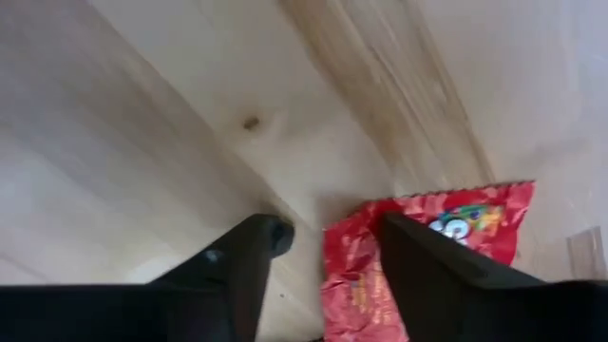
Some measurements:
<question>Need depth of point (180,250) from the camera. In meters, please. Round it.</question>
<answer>~0.09 meters.</answer>
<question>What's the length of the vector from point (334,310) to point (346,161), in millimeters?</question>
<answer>~63 millimeters.</answer>
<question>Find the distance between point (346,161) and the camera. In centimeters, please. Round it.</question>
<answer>~8 centimeters.</answer>
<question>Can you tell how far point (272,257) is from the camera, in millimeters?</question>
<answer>~95 millimeters.</answer>
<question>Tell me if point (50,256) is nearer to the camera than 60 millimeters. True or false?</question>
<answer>False.</answer>
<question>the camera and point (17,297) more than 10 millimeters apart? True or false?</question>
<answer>True.</answer>
